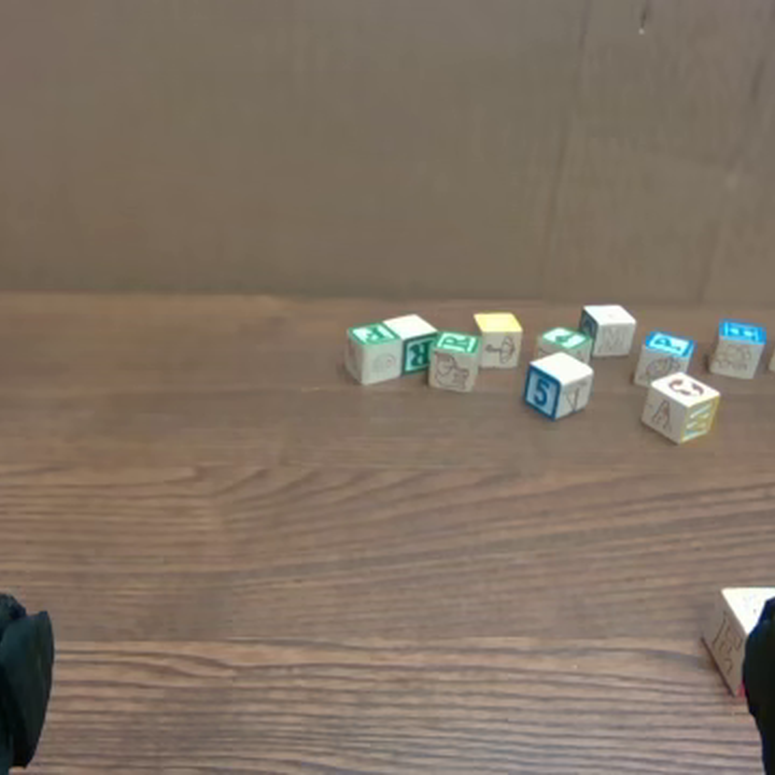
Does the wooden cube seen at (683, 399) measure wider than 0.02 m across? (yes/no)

yes

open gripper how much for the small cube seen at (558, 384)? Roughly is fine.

0.04 m

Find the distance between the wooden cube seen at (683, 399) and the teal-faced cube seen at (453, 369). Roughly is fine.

0.15 m

